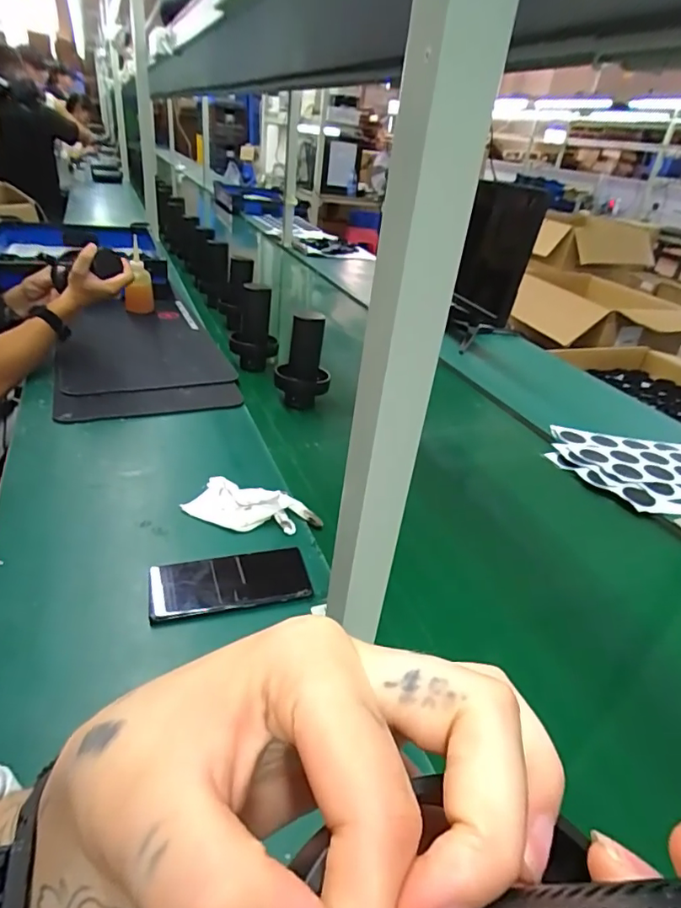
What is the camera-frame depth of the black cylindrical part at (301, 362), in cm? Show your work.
Edges: (296, 314), (304, 410)
True size across the view ~ 17.0 cm
Size in the image = sqrt((304 - 296)**2 + (410 - 314)**2) = 96 px
Focal length ~ 510 px
Depth = focal length * true size / size in the image = 510 * 17.0 / 96 = 90.3 cm
